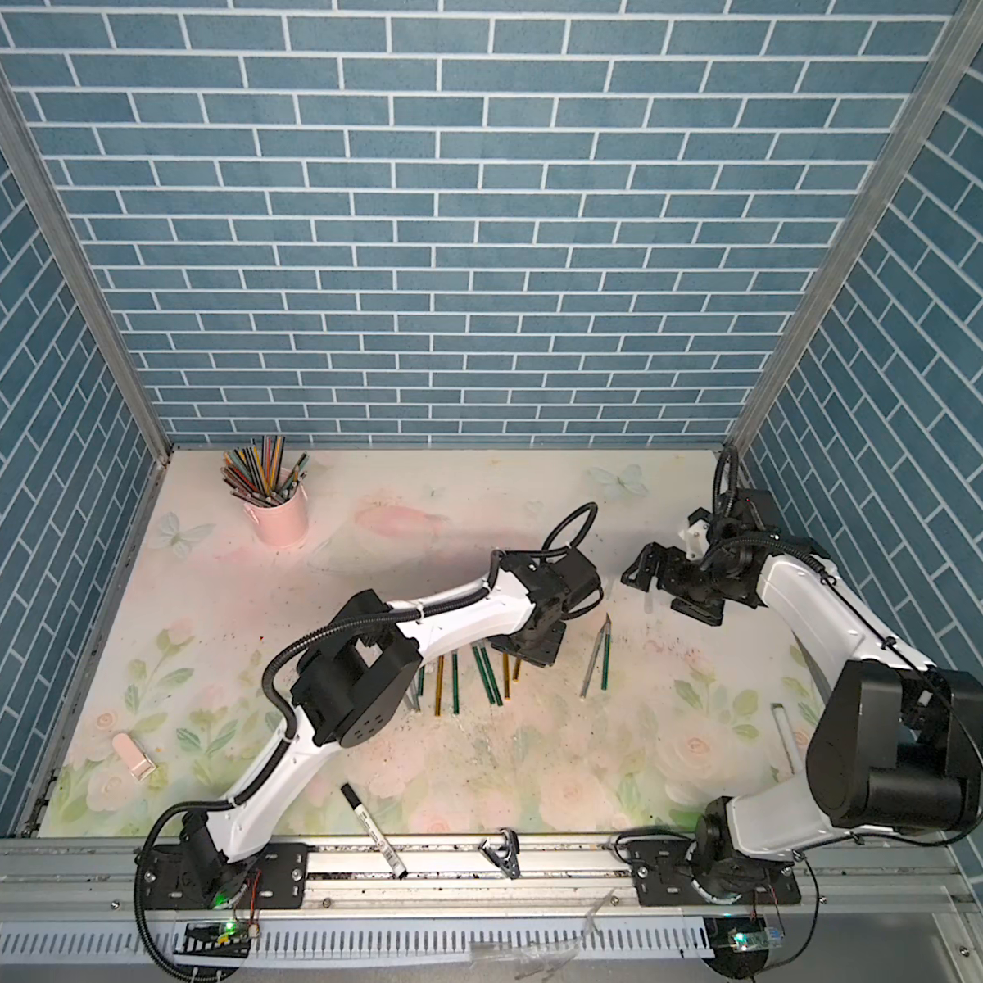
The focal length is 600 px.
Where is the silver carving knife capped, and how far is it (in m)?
(586, 681), 0.919 m
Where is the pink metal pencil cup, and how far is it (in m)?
(284, 524), 1.024 m
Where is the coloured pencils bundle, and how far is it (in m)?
(254, 470), 1.000 m
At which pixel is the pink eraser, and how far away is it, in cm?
(138, 763), 81.5 cm
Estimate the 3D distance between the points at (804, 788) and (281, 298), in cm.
95.4
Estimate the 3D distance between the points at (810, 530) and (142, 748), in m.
1.127
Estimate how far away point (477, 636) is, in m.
0.649
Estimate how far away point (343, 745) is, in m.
0.561
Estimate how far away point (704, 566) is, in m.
0.765
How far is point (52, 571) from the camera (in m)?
0.908
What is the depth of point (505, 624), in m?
0.667
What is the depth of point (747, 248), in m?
0.954
